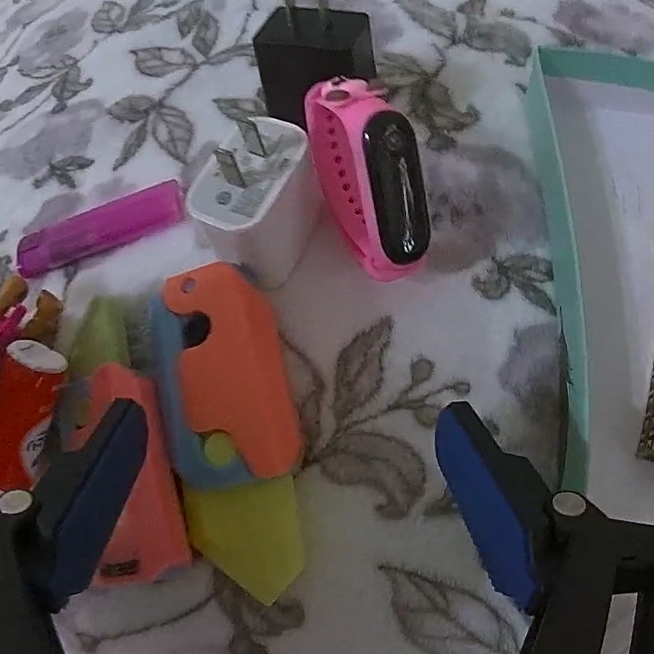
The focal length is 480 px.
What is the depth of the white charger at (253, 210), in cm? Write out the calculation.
Real span ≈ 4.7 cm
Edge pixels: (220, 257), (307, 136)
Span in the image = sqrt((307 - 220)^2 + (257 - 136)^2) = 149 px
Depth = focal length * real span / span in the image = 480 * 4.7 / 149 = 15.1 cm
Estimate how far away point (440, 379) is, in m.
0.147
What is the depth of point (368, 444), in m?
0.143
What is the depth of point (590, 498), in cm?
11.7
